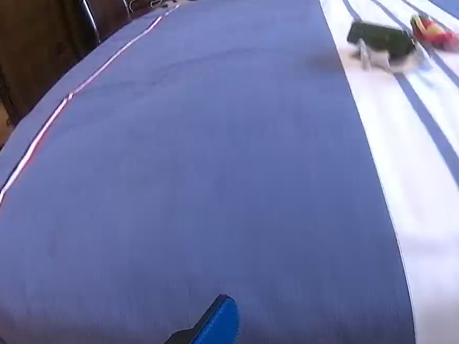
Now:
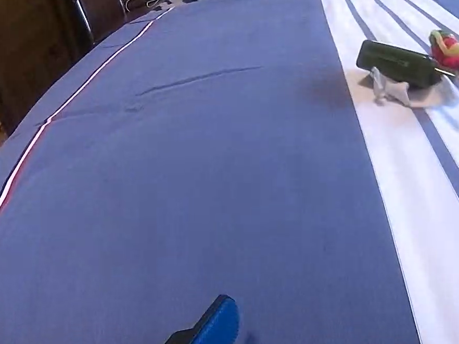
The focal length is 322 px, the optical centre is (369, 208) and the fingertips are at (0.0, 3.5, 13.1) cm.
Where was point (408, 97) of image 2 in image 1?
[389, 64]
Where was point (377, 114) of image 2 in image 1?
[364, 78]
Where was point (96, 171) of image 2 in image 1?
[105, 144]
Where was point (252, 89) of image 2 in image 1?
[258, 64]
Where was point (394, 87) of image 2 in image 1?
[377, 56]
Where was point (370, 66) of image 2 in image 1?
[357, 40]
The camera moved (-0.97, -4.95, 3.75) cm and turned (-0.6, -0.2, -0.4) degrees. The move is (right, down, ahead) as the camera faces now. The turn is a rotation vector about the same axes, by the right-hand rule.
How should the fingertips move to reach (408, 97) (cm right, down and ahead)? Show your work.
Match in image 1: (389, 64)
Lens distortion: too large to triangulate
Estimated depth ≈ 24.1 cm
Right of the camera ≈ 3.0 cm
Down from the camera ≈ -8.7 cm
From the fingertips = (right, down, depth) - fingertips = (3.0, -8.7, 24.1) - (0.0, 3.5, 13.1) = (3.0, -12.2, 11.0) cm
Would the fingertips close on that exact spot? no
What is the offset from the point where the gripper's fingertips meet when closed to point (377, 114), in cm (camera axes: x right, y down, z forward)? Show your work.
Match in image 1: (364, 78)
Lens distortion: too large to triangulate
Estimated depth ≈ 22.9 cm
Right of the camera ≈ 0.5 cm
Down from the camera ≈ -6.9 cm
From the fingertips = (right, down, depth) - fingertips = (0.5, -6.9, 22.9) - (0.0, 3.5, 13.1) = (0.5, -10.4, 9.8) cm
Would the fingertips close on that exact spot? no
